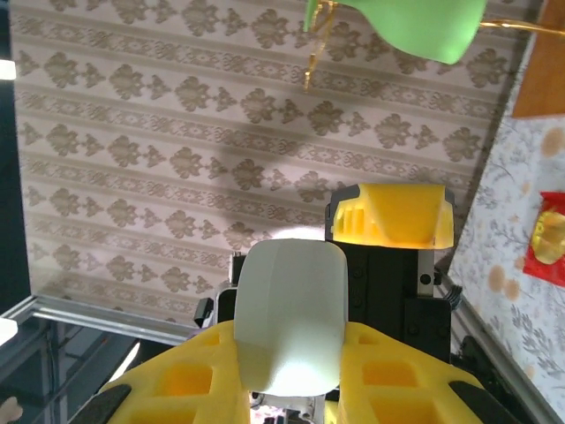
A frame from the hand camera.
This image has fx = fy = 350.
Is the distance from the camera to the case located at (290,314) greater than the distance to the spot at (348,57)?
No.

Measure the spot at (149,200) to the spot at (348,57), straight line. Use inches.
20.2in.

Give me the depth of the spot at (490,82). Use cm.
63.8cm.

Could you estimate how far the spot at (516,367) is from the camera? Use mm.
435mm.

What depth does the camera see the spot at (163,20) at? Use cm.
65.6cm.

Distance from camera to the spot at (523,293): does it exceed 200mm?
Yes.

